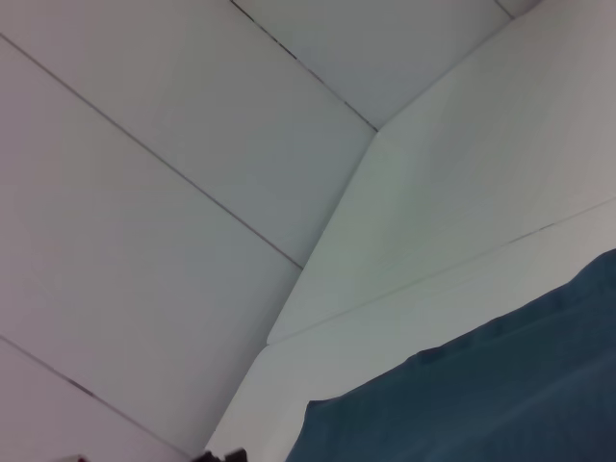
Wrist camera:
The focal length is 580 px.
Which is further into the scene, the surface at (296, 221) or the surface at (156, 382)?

the surface at (296, 221)

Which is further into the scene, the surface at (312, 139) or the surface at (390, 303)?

the surface at (312, 139)

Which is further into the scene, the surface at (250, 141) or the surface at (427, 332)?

the surface at (250, 141)

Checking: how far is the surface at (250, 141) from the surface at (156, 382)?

50.1 cm

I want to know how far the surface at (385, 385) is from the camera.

57.7 cm

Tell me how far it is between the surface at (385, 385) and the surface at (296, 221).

64.4 cm

